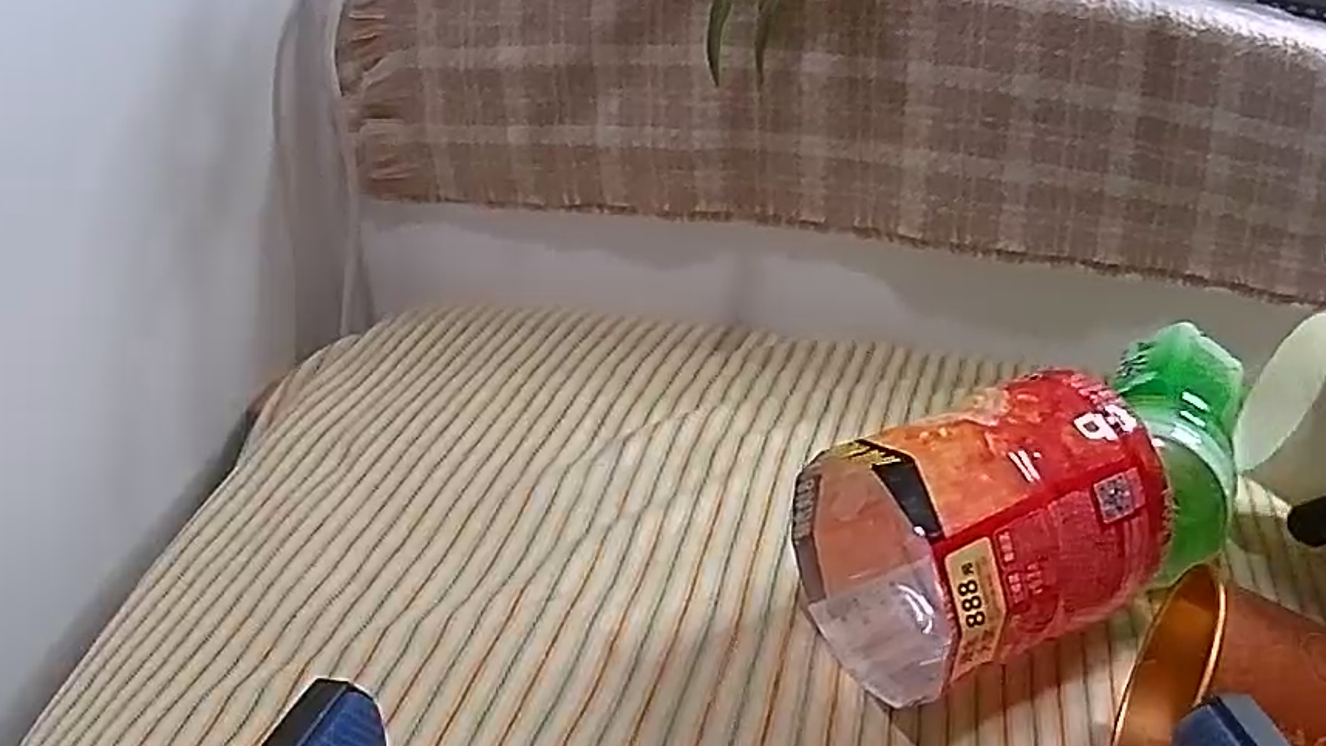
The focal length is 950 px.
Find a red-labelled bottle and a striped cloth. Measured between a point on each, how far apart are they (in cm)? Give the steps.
Red-labelled bottle: pixel (971, 532), depth ≈ 24.5 cm
Striped cloth: pixel (538, 686), depth ≈ 27.8 cm
Offset in the image plane ≈ 13.4 cm
Depth offset = 27.8 - 24.5 = 3.3 cm
Total distance = sqrt(offset in the image plane^2 + depth offset^2) = sqrt(13.4^2 + 3.3^2) = 13.8 cm
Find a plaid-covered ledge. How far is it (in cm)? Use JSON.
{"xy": [924, 99], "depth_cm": 41.4}
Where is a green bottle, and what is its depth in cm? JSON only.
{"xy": [1195, 439], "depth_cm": 30.1}
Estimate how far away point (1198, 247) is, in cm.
42.7
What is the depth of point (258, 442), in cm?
39.0
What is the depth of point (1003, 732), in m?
0.271
